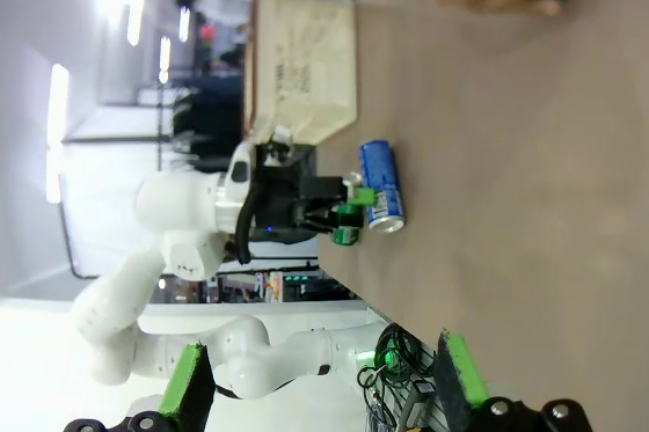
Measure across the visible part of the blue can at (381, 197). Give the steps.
True size ≈ 13.6 cm
Edges: (372, 142), (388, 232)
Size in the image = √((388 - 372)² + (232 - 142)²) = 91 px
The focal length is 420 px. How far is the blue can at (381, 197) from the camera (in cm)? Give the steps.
Depth = focal length × true size / size in the image = 420 × 13.6 / 91 = 62.8 cm
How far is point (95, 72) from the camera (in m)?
2.926
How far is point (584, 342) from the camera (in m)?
0.255
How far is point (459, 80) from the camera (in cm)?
43.3
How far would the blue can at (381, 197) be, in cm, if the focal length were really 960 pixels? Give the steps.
Depth = focal length × true size / size in the image = 960 × 13.6 / 91 = 143.5 cm
